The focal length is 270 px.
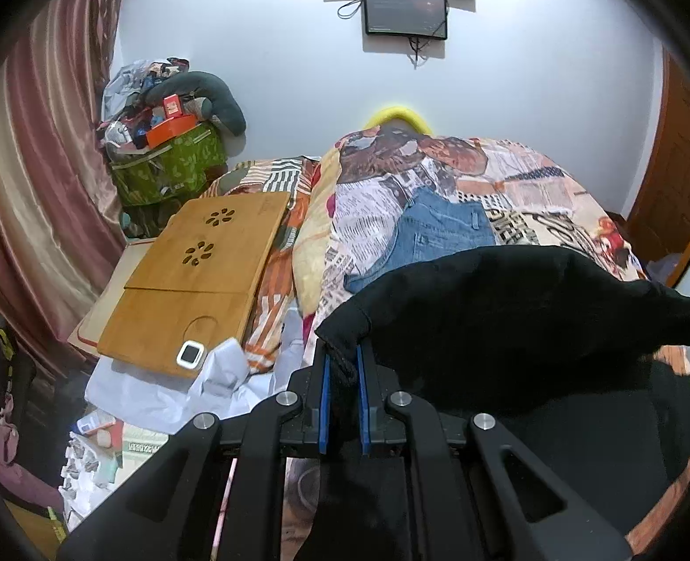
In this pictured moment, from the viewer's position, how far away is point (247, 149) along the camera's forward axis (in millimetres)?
1381

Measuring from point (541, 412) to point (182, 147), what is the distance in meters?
1.402

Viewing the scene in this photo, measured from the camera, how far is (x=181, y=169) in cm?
102.3

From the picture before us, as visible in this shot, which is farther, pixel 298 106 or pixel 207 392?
pixel 298 106

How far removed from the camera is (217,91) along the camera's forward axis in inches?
39.24

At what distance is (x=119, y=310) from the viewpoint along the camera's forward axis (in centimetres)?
40.6

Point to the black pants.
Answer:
[519, 312]

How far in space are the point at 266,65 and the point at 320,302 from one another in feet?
4.517

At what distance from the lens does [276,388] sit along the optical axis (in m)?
0.322

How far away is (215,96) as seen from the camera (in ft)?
3.316

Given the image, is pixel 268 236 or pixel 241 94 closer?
pixel 268 236

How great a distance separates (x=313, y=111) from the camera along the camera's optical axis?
1.223 meters

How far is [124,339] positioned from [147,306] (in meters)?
0.083

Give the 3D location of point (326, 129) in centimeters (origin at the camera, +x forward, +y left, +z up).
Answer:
(129.9, 9.7, 81.7)

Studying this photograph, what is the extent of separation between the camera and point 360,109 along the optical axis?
1210 millimetres

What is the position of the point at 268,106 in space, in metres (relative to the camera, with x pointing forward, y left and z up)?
(1.196, 0.414, 0.937)

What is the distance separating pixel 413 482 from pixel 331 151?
0.801 m
